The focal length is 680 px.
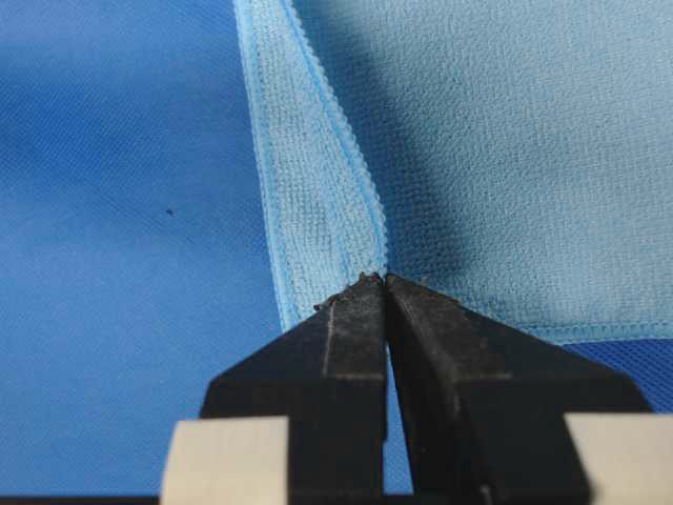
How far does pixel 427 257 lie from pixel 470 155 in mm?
30

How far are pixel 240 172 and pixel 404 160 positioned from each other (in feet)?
0.192

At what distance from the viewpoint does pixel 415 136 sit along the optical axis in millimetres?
184

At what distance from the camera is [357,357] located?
96mm

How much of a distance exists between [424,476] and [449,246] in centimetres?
7.7

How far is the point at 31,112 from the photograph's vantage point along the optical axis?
9.25 inches

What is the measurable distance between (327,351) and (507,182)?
10.4 cm

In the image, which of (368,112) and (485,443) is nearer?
(485,443)

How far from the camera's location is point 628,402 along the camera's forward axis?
0.081 metres

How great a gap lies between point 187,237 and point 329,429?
0.154 m

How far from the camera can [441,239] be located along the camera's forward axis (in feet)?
0.594

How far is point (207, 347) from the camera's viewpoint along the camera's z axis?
0.221m

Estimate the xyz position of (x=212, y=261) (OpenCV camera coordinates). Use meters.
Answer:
(-0.038, 0.000, 0.220)

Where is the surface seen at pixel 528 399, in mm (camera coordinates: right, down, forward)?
(24, 16, 82)

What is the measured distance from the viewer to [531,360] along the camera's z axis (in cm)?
9.4

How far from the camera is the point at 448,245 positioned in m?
0.181

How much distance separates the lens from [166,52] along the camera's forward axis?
22.2cm

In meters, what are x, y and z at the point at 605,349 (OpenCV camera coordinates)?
(0.073, 0.023, 0.183)

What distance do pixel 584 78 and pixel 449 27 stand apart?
39 millimetres

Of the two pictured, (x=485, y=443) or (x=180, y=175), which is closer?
(x=485, y=443)

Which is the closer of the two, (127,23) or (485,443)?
(485,443)
